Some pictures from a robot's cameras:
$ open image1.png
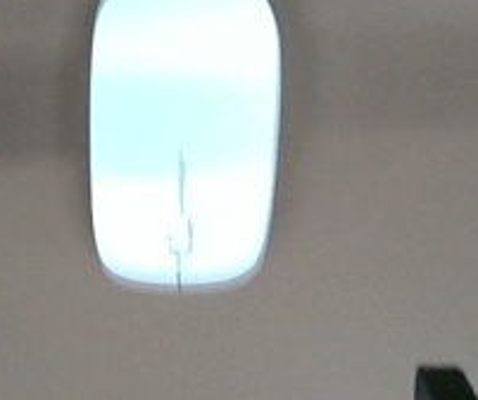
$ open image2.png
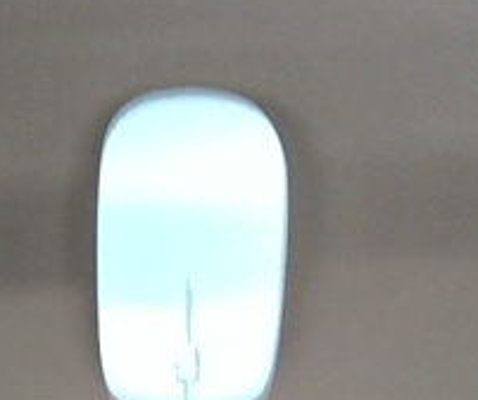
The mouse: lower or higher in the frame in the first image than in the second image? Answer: Higher
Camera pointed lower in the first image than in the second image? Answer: Yes
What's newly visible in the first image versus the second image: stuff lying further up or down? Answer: Down
